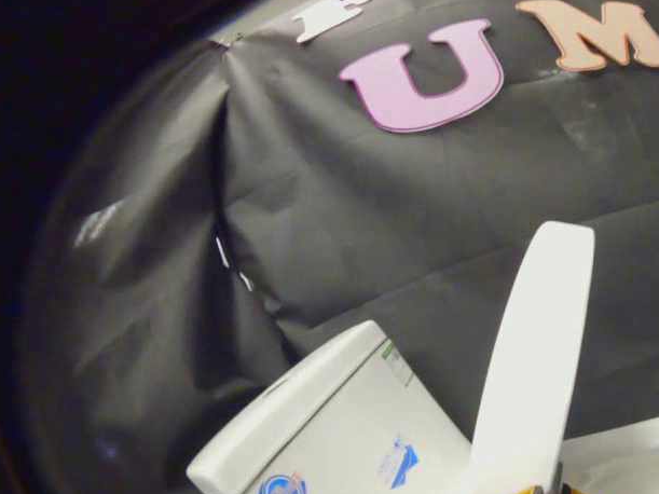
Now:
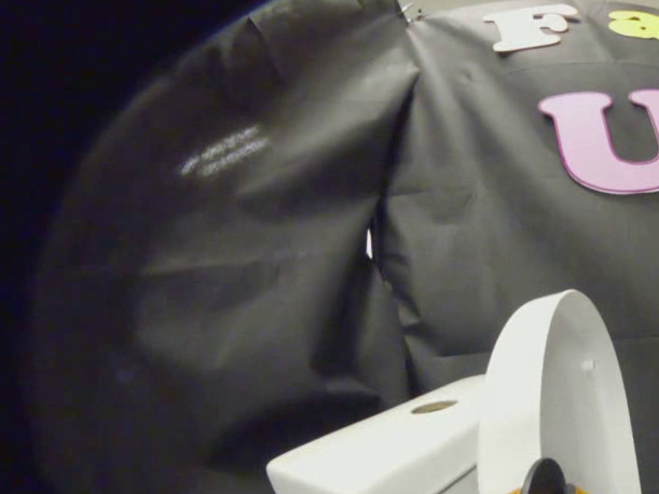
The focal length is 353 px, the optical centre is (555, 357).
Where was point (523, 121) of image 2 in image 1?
[329, 94]
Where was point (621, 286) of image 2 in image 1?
[451, 213]
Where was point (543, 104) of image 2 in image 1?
[343, 72]
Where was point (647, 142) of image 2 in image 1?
[452, 73]
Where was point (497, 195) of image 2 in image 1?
[317, 167]
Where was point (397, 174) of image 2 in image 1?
[227, 184]
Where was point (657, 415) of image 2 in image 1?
hidden
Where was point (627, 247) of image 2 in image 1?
[447, 174]
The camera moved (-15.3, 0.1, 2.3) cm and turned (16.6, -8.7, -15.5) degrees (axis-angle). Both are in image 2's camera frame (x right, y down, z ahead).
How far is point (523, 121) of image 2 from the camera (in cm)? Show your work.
Same point in image 1: (329, 94)
Lens distortion: too large to triangulate
Depth ≈ 57.3 cm
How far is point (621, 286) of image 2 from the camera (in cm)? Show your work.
Same point in image 1: (451, 213)
Lens distortion: too large to triangulate
Depth ≈ 62.7 cm
